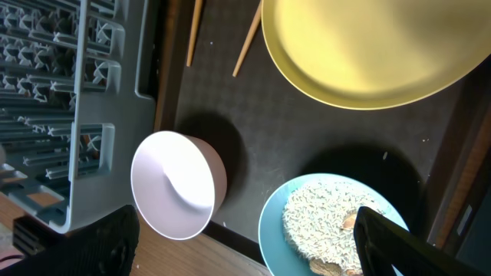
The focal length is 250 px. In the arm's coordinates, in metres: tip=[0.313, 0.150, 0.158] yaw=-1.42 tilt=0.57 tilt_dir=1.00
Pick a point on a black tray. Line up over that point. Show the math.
Black tray: at (281, 137)
Where the gripper would land: (316, 163)
Error right in the picture ≈ -0.036 m
Error up in the picture ≈ 0.024 m
Picture right, in the arm's axes = (cos(yaw), sin(yaw)) = (cos(-1.42), sin(-1.42)) = (0.150, -0.989)
Picture up, in the arm's axes = (-sin(yaw), cos(yaw)) = (0.989, 0.150)
Move = error right × picture right + error up × picture up = -0.036 × (0.150, -0.989) + 0.024 × (0.989, 0.150) = (0.018, 0.039) m
Goal = tip + move = (0.313, 0.150) + (0.018, 0.039) = (0.331, 0.189) m
Distance to move = √(0.018² + 0.039²) = 0.043 m
Already lined up (within 0.02 m)? 0.043 ≥ 0.02, so no
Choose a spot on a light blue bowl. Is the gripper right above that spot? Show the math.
Light blue bowl: at (285, 263)
Where the gripper would land: (316, 163)
Error right in the picture ≈ -0.021 m
Error up in the picture ≈ -0.093 m
Picture right, in the arm's axes = (cos(yaw), sin(yaw)) = (cos(-1.42), sin(-1.42)) = (0.150, -0.989)
Picture up, in the arm's axes = (-sin(yaw), cos(yaw)) = (0.989, 0.150)
Move = error right × picture right + error up × picture up = -0.021 × (0.150, -0.989) + (-0.093) × (0.989, 0.150) = (-0.095, 0.007) m
Goal = tip + move = (0.313, 0.150) + (-0.095, 0.007) = (0.218, 0.157) m
Distance to move = √((-0.095)² + 0.007²) = 0.095 m
Lined up (within 0.02 m)? 0.095 ≥ 0.02, so no
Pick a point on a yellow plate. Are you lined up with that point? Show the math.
Yellow plate: at (369, 54)
Where the gripper would land: (316, 163)
Error right in the picture ≈ 0.042 m
Error up in the picture ≈ 0.099 m
Picture right, in the arm's axes = (cos(yaw), sin(yaw)) = (cos(-1.42), sin(-1.42)) = (0.150, -0.989)
Picture up, in the arm's axes = (-sin(yaw), cos(yaw)) = (0.989, 0.150)
Move = error right × picture right + error up × picture up = 0.042 × (0.150, -0.989) + 0.099 × (0.989, 0.150) = (0.104, -0.027) m
Goal = tip + move = (0.313, 0.150) + (0.104, -0.027) = (0.417, 0.123) m
Distance to move = √(0.104² + (-0.027)²) = 0.107 m
Lined up (within 0.02 m)? 0.107 ≥ 0.02, so no
